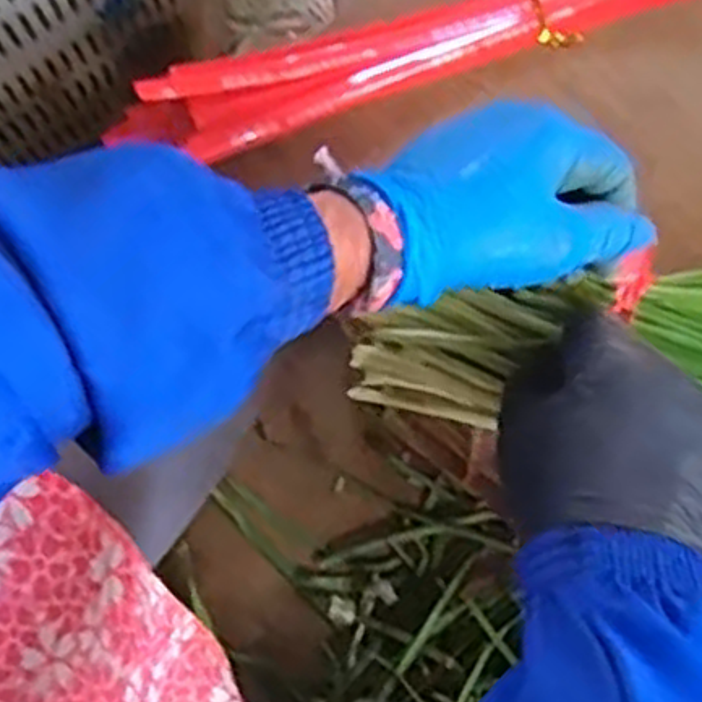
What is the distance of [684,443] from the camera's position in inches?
14.56

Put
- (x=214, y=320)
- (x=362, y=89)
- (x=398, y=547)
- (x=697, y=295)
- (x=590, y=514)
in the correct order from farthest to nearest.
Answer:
(x=398, y=547), (x=362, y=89), (x=697, y=295), (x=590, y=514), (x=214, y=320)

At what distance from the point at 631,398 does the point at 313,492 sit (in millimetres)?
459

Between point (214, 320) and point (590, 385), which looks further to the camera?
point (590, 385)

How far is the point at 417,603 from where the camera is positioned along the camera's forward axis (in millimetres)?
757

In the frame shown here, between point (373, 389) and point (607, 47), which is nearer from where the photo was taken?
point (373, 389)

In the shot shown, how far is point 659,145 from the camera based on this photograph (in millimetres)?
538

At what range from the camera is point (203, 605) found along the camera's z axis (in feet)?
2.570

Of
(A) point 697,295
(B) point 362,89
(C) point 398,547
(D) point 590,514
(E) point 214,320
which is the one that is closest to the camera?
(E) point 214,320

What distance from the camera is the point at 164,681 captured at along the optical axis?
23.17 inches

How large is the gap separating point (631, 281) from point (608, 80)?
149 millimetres

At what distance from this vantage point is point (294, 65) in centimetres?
53.1

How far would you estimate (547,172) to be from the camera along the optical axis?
1.259 feet

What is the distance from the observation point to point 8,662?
44.1 centimetres

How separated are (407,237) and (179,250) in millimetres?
83

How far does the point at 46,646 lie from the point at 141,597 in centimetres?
7.8

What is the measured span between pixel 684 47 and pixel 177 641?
1.358 ft

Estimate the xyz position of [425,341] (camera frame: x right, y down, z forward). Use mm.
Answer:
(32, -4, 457)

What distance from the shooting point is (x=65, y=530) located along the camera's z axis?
46.6 centimetres

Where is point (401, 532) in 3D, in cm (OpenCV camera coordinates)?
(3.7, 13.2, 78.3)

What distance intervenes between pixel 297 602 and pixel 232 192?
494 mm

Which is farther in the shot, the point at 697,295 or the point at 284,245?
the point at 697,295

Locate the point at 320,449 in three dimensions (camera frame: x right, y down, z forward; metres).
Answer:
(-0.023, 0.074, 0.806)
